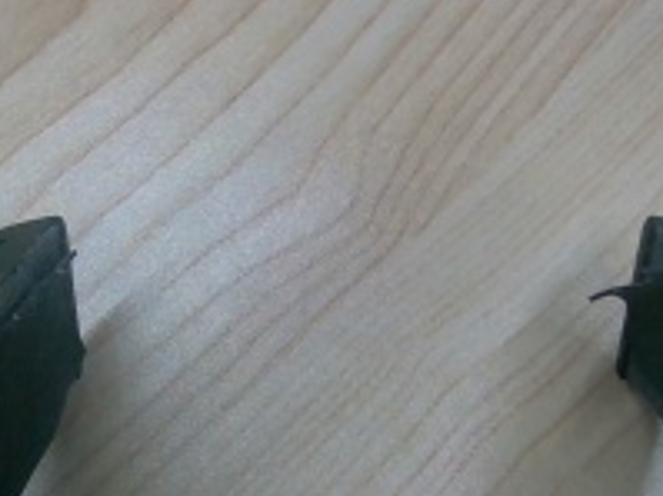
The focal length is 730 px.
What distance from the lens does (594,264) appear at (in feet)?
0.380

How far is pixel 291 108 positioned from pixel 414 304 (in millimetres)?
41

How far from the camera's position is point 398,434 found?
0.102 meters

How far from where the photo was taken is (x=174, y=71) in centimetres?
12.8

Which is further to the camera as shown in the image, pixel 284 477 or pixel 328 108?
pixel 328 108

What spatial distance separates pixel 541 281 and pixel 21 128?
90mm

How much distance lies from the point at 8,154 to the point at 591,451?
10.3 centimetres

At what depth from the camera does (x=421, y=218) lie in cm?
11.8

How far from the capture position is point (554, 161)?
124mm

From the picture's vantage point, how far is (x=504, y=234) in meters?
0.117

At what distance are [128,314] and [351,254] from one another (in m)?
0.036

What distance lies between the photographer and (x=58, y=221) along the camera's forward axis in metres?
0.090

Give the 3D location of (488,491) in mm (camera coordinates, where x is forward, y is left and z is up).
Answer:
(100, -22, -34)

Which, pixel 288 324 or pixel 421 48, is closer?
pixel 288 324

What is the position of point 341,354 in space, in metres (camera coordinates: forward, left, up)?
(0.107, -0.001, -0.016)

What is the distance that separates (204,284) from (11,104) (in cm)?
4.9

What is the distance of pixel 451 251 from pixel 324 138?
29mm

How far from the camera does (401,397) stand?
0.105m

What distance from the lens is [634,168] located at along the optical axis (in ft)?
0.407

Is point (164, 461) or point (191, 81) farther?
point (191, 81)

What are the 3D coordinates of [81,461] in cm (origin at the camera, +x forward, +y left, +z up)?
(9.8, 3.5, -3.0)
